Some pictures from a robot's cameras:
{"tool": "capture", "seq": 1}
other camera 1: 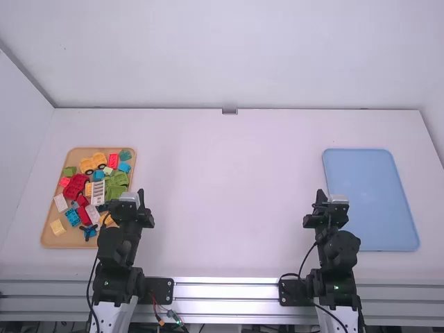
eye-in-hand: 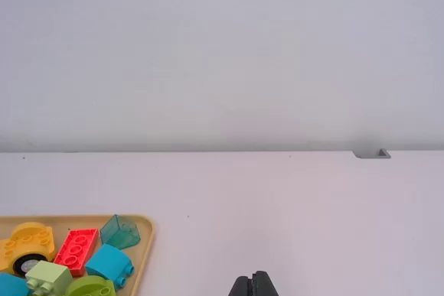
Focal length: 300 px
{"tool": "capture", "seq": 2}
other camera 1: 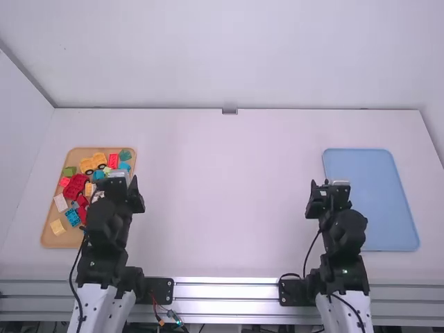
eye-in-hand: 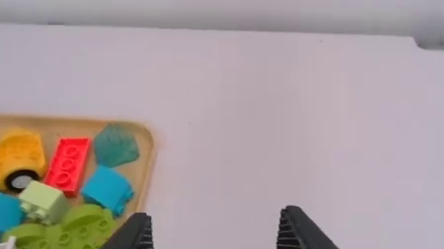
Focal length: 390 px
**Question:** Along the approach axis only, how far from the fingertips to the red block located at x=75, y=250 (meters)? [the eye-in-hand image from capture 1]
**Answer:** 0.193

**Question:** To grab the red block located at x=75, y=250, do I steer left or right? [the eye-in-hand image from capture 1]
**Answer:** left

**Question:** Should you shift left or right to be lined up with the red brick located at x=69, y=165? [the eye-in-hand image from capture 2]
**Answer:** left

